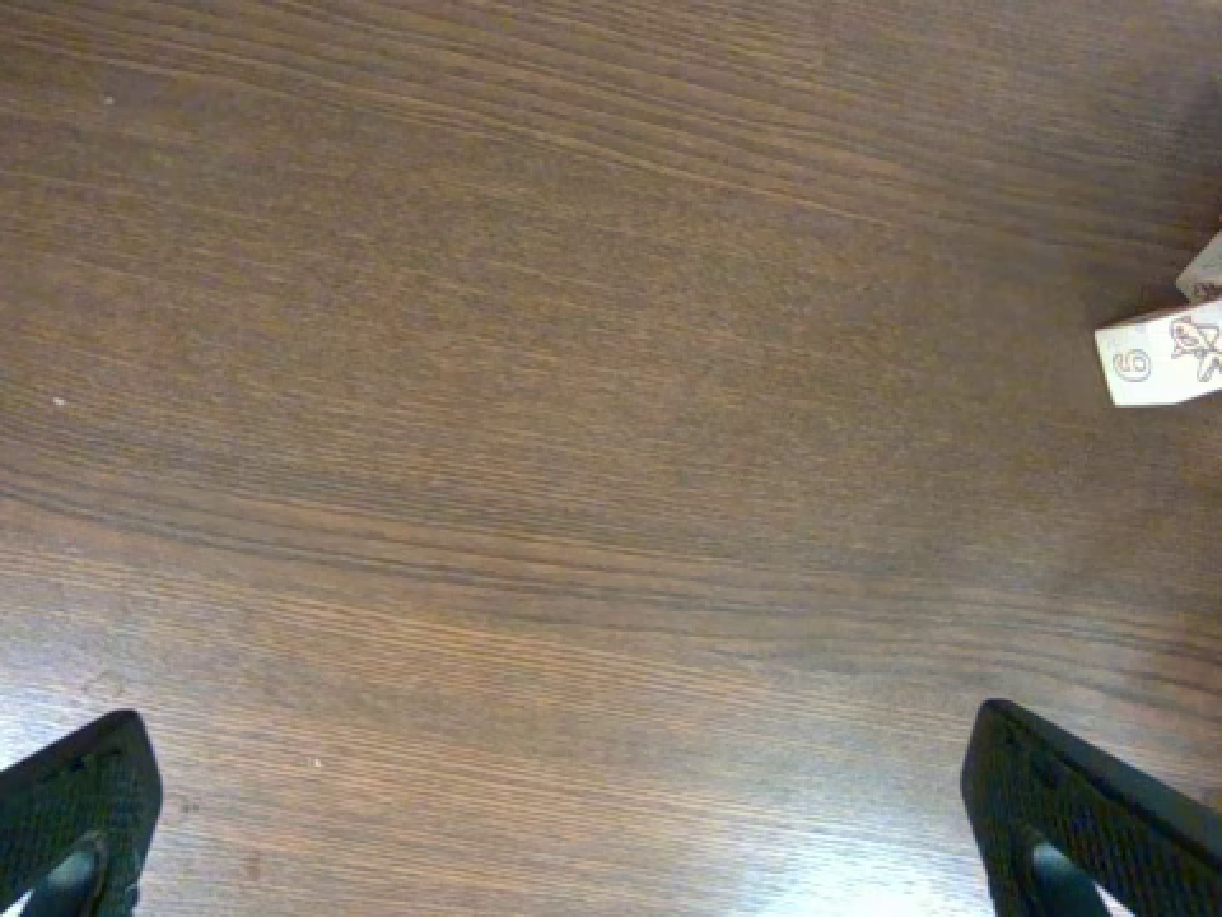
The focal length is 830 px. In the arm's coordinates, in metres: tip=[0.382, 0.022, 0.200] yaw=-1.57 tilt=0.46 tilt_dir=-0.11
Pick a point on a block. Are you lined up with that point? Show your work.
Block: pixel (1172, 355)
Where the gripper would land: (534, 550)
Offset right in the picture ≈ 0.223 m
Offset up in the picture ≈ 0.072 m
Picture right, in the arm's axes = (cos(yaw), sin(yaw)) = (cos(-1.57), sin(-1.57)) = (0.001, -1.000)
Picture up, in the arm's axes = (-sin(yaw), cos(yaw)) = (1.000, 0.001)
Move = offset right * picture right + offset up * picture up = 0.223 * (0.001, -1.000) + 0.072 * (1.000, 0.001) = (0.072, -0.223) m
Target = tip + move = (0.382, 0.022) + (0.072, -0.223) = (0.454, -0.201) m
Length of the move = sqrt(0.072^2 + (-0.223)^2) = 0.234 m
Lined up (within 0.02 m)? 0.234 >= 0.02, so no
